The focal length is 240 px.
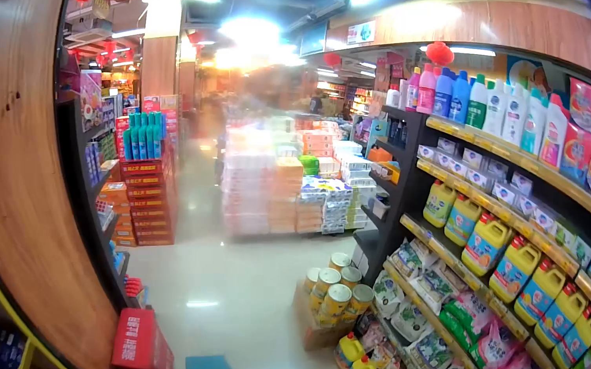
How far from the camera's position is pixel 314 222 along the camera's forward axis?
2587mm

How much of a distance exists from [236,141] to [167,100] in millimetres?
1909

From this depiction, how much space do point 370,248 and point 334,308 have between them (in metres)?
0.438

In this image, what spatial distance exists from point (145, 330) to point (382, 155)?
205.90 inches

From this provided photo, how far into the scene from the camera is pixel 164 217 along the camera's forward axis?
2.055 meters

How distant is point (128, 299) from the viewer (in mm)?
974

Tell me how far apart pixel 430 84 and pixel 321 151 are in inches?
78.88

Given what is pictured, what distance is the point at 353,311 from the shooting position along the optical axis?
4.276 feet

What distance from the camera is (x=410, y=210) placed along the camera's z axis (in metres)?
1.151

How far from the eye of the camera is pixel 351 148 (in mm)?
2919

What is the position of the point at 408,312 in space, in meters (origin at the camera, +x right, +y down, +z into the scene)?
(0.640, 0.696, 1.093)

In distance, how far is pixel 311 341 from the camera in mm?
1380

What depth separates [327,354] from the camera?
131.9 cm

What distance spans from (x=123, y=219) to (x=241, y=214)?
1.288 meters

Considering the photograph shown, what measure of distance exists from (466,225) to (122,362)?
1.669 metres

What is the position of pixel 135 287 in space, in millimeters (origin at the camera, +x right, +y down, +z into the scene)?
(-889, 575, 1041)

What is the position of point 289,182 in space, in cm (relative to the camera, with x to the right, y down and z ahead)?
(-5.9, -1.8, 229.5)

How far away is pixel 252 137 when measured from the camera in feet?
7.598
